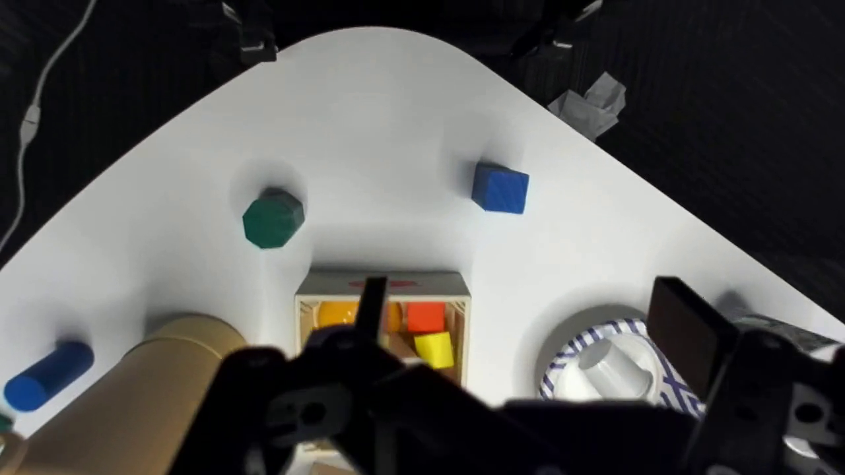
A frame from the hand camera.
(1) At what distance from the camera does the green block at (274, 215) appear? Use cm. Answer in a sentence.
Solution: The green block at (274, 215) lies at roughly 35.8 centimeters from the camera.
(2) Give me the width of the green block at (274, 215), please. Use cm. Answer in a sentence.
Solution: The breadth of the green block at (274, 215) is about 3.7 centimeters.
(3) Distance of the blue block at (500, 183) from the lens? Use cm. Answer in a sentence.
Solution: Looking through the camera, the blue block at (500, 183) is about 36.7 centimeters away.
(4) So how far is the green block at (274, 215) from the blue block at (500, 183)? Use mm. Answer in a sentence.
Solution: In the real scene, the green block at (274, 215) and the blue block at (500, 183) are separated by 170 millimeters, point to point.
